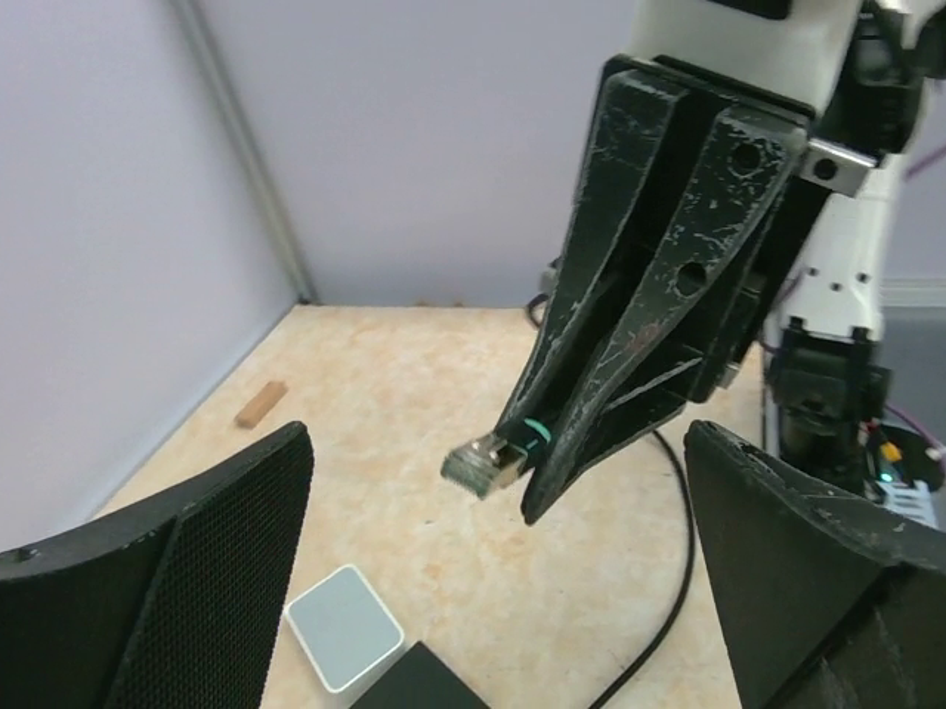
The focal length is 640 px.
forward reach from the fingertips to the pale grey-blue card at column 343, row 628: 8.4 cm
the plug at column 485, row 466 separation from fingertips: 0.8 cm
sideways offset of the pale grey-blue card at column 343, row 628 from fingertips: 12.9 cm left
